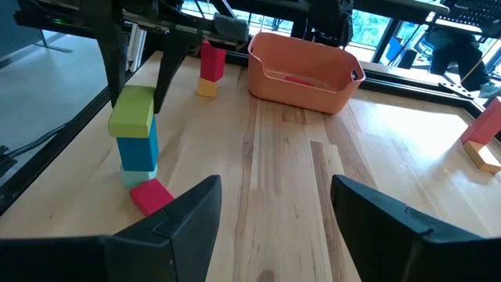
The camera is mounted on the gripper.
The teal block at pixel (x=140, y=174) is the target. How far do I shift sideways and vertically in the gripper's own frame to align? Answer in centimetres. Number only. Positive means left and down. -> 13.1, 6.9
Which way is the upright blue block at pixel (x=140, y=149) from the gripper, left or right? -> left
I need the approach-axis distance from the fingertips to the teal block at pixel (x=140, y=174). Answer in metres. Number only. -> 0.140
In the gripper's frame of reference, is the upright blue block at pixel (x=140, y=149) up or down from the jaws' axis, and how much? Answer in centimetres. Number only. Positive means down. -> 3.5
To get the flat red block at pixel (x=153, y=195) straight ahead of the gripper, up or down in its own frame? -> down
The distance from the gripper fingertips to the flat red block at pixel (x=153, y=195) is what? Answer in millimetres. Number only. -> 194
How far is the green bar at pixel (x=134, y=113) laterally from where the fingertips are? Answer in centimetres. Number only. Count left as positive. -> 11.2
